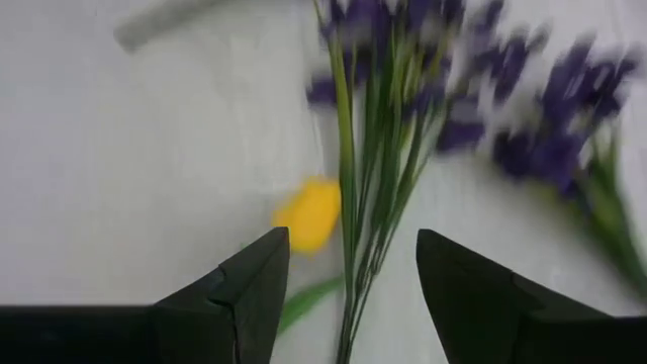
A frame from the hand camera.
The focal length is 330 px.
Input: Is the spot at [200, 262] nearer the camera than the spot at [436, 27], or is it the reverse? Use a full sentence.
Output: Of the spot at [200, 262] and the spot at [436, 27], the one in front from the camera's view is the spot at [200, 262].
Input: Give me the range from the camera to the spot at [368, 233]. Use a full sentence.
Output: The image puts the spot at [368, 233] at a depth of 21.1 cm.
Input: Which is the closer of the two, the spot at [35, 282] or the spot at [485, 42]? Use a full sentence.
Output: When the spot at [35, 282] and the spot at [485, 42] are compared by distance to the camera, the closer is the spot at [35, 282].
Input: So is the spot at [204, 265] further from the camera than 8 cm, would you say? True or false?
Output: true
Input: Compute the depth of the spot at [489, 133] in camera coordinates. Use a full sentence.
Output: The estimated depth of the spot at [489, 133] from the camera is 23.8 cm.
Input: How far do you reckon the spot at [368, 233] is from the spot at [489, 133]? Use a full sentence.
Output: The spot at [489, 133] lies at a distance from the spot at [368, 233] of about 11.9 cm.
